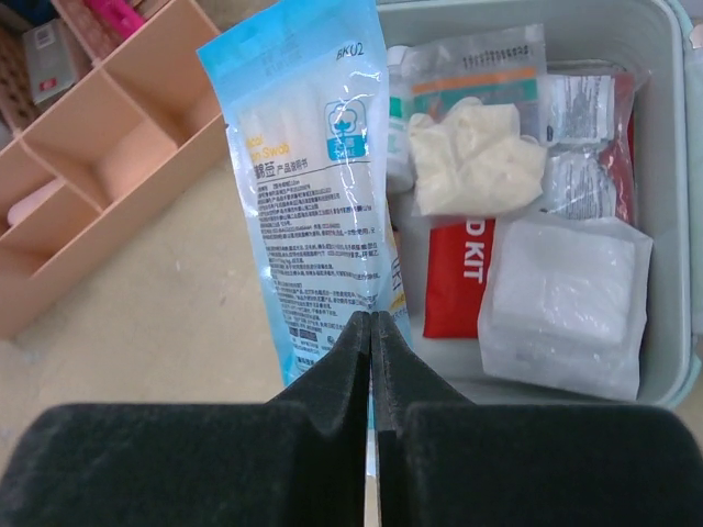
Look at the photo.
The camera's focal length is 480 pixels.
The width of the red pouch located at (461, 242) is 1.6 in.
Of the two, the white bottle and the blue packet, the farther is the white bottle.
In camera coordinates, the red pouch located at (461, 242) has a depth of 12.6 in.
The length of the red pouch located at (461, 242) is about 3.0 in.
